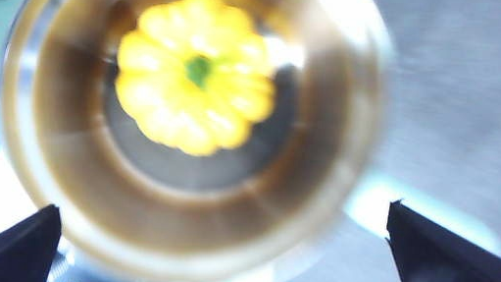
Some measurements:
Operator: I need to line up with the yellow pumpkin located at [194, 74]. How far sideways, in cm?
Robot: left by 1.4 cm
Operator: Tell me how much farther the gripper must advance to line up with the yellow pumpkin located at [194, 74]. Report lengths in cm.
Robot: 9.3 cm
